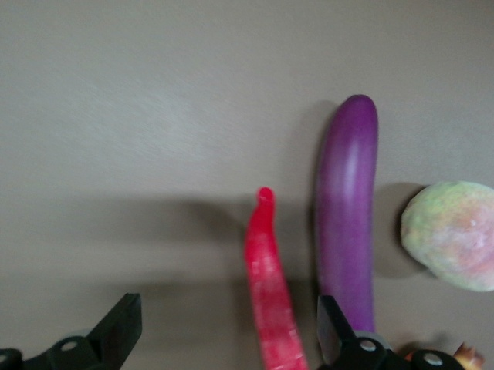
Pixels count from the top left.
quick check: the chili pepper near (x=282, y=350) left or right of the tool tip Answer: Going by the photo, right.
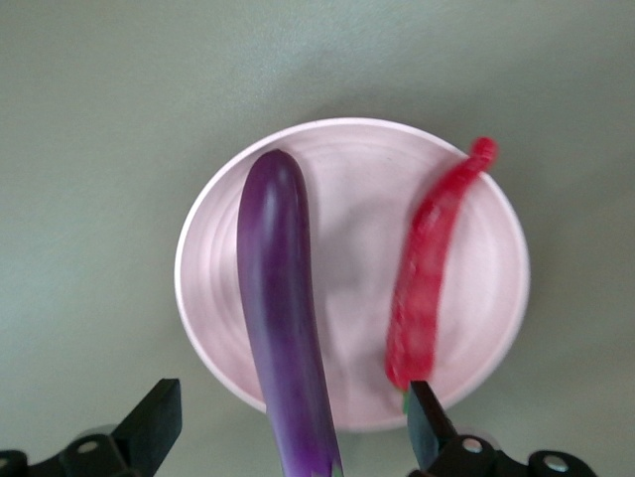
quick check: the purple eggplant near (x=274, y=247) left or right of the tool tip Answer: Going by the photo, left.
